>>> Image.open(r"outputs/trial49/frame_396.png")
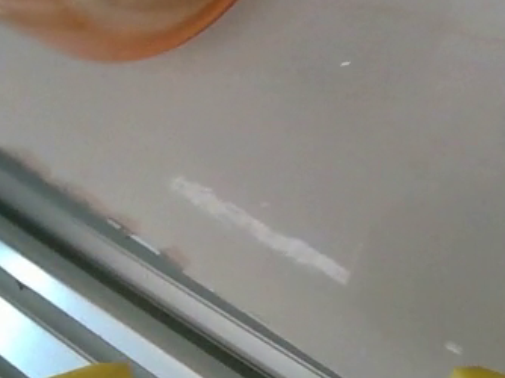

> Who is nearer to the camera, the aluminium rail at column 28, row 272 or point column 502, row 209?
point column 502, row 209
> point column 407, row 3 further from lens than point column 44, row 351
no
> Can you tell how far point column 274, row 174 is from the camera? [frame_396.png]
15.1 centimeters
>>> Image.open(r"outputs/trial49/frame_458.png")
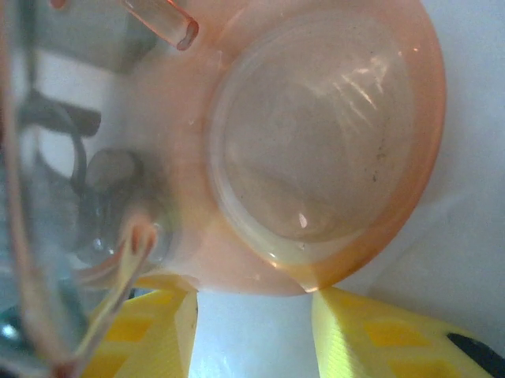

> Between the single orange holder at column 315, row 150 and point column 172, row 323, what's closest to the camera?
point column 172, row 323
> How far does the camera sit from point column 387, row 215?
8.7 centimeters
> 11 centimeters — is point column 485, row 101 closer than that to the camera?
yes
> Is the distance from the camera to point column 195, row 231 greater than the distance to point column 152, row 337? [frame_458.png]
yes
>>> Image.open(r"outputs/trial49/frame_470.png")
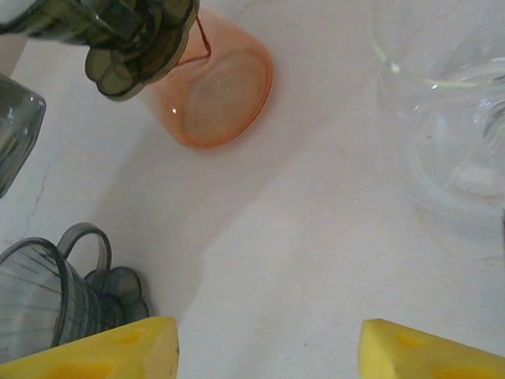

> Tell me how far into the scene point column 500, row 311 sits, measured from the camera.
19.4 centimeters
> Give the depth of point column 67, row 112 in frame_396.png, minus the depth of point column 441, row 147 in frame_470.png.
-5.7 centimeters
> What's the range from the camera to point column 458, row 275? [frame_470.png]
20.9 centimeters
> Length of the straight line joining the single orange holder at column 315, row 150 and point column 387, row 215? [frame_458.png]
3.1 centimeters
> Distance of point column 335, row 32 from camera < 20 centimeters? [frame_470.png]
no
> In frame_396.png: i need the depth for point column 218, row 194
15.9 centimeters
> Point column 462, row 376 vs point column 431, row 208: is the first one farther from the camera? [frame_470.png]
no
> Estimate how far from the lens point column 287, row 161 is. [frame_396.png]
14.9 centimeters
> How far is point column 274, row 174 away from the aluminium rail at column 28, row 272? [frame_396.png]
9.4 centimeters
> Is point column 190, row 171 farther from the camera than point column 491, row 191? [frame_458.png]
yes
